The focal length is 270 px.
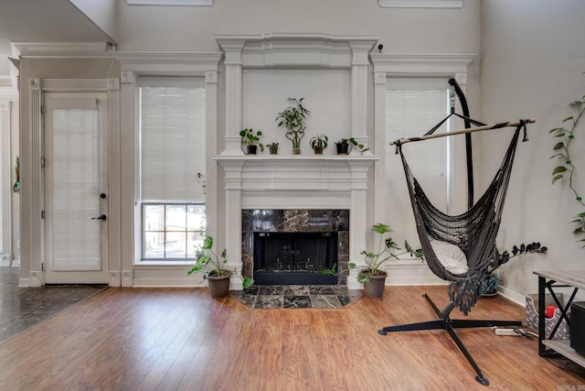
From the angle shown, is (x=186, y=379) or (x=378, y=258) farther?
(x=378, y=258)

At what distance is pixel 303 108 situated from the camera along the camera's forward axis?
3.19m

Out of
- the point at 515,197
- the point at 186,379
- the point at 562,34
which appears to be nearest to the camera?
the point at 186,379

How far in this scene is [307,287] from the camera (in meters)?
3.16

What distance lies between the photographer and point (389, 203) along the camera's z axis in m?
3.31

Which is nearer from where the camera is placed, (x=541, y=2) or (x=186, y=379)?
(x=186, y=379)

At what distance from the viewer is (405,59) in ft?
10.5

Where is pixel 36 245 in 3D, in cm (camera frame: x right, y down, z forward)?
(-300, 59, 319)

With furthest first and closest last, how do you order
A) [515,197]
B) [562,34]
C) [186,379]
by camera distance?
[515,197] > [562,34] > [186,379]

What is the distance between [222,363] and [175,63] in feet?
10.2

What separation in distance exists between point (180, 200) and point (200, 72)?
4.98ft

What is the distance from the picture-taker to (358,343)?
205 centimetres

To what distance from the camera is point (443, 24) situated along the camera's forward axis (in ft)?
10.6

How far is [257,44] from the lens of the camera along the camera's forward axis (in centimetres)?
309

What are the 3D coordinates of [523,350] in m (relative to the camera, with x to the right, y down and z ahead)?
(1.68, 1.12, 1.98)

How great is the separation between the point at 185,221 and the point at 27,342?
1663mm

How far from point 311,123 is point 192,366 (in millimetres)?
2597

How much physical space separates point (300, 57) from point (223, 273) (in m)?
2.57

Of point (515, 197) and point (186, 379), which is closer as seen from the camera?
point (186, 379)

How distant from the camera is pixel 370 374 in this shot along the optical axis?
5.59 ft

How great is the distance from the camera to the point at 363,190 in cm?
316

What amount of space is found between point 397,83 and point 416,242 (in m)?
1.94

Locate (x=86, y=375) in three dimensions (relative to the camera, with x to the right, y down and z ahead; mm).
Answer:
(-1292, 1128, 1706)
